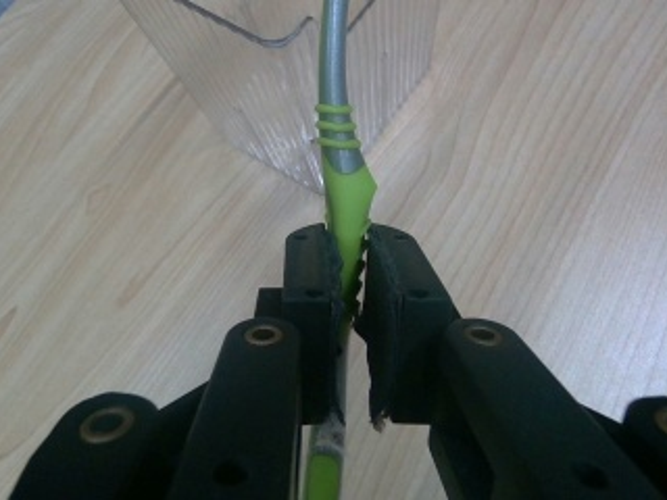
The surface at column 524, row 32 — depth in centimeters?
Answer: 25.1 centimetres
The surface at column 153, row 138 — depth in centimeters?
Answer: 26.3 centimetres
The surface at column 622, row 88 — depth in centimeters?
Answer: 23.1 centimetres
